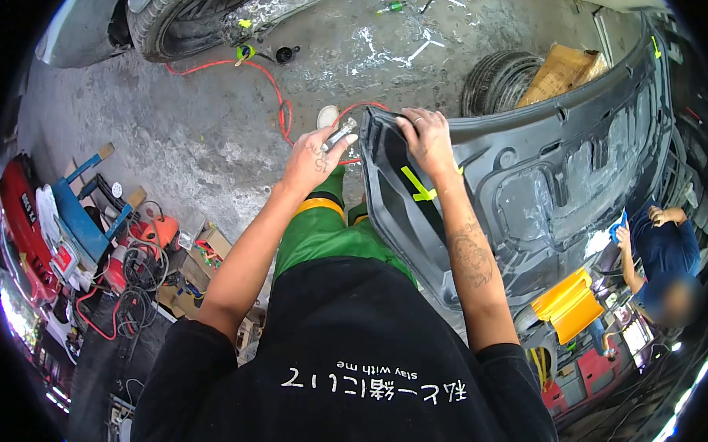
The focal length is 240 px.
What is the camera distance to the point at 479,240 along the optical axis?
344 mm

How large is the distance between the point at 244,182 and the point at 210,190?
0.279m

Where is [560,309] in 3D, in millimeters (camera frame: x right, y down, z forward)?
(1361, 601, 1082)

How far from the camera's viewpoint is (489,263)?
1.059 feet

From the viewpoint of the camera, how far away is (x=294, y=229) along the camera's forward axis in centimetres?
55.5

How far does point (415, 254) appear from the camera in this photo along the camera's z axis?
24.24 inches

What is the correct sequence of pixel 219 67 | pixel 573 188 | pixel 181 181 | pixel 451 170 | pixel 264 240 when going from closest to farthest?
pixel 264 240 < pixel 451 170 < pixel 573 188 < pixel 219 67 < pixel 181 181

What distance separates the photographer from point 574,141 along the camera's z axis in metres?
0.455

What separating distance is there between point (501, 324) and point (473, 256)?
115mm

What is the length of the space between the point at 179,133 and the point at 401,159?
4.616 ft

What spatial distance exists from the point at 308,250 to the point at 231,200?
117.3 cm

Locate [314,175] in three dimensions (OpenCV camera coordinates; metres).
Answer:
(-0.064, -0.075, 0.386)

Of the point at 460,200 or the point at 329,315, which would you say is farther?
the point at 460,200

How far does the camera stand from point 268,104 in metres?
1.086

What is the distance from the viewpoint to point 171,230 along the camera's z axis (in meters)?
1.442

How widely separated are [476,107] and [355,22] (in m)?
0.696

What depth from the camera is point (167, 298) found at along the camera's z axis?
5.617 ft

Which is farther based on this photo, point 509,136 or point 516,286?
point 516,286

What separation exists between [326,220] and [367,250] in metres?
0.131

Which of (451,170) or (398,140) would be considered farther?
(398,140)

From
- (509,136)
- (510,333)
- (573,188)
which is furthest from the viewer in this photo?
(573,188)

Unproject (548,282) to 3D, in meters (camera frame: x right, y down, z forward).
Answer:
(0.850, 0.274, 0.784)

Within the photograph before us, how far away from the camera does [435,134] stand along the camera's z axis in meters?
0.386
